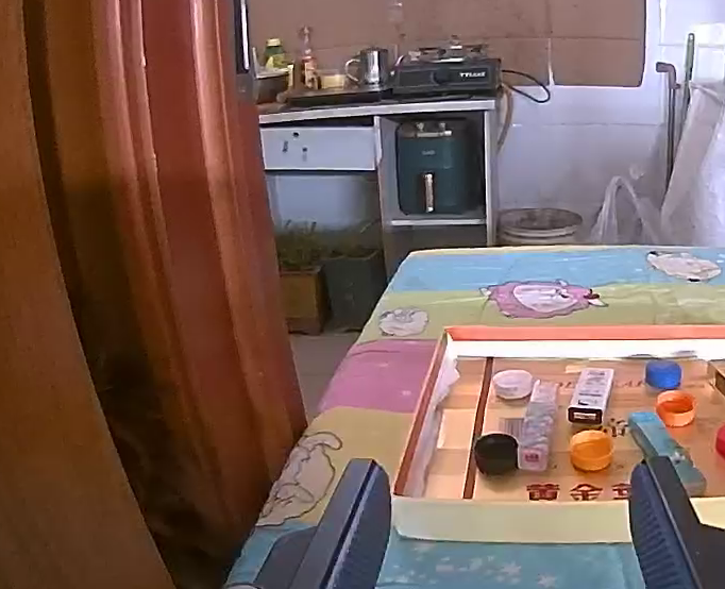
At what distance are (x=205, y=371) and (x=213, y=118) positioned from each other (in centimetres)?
14.7

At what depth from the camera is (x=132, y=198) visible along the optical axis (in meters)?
0.33

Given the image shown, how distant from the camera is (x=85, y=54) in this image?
0.29 m

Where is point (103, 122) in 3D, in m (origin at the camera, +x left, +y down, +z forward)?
(0.136, -0.085, 0.308)

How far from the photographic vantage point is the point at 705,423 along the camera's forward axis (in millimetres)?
411

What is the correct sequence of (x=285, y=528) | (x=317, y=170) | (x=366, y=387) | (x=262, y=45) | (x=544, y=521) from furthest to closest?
(x=262, y=45) > (x=317, y=170) > (x=366, y=387) > (x=285, y=528) > (x=544, y=521)

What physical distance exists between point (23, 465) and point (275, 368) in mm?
234

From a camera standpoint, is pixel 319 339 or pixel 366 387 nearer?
pixel 366 387

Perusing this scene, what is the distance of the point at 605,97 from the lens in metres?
2.10

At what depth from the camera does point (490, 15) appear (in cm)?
211.5

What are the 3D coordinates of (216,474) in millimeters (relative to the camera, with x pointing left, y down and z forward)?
(94, 109, 388)

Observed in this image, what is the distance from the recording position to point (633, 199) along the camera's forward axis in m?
1.46

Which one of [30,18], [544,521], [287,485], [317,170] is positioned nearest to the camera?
[30,18]

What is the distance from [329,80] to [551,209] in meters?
0.93

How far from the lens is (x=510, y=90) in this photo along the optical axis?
2135mm

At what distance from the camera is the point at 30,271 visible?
0.25 meters

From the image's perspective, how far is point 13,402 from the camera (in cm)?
23.5

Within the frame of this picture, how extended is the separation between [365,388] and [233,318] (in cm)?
16.2

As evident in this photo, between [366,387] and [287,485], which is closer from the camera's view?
[287,485]

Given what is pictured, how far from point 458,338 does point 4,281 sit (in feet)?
1.30

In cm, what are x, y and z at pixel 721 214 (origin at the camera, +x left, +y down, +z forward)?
(-89.3, -21.0, 145.7)

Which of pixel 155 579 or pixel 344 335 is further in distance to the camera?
pixel 344 335

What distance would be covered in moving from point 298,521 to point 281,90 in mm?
1808
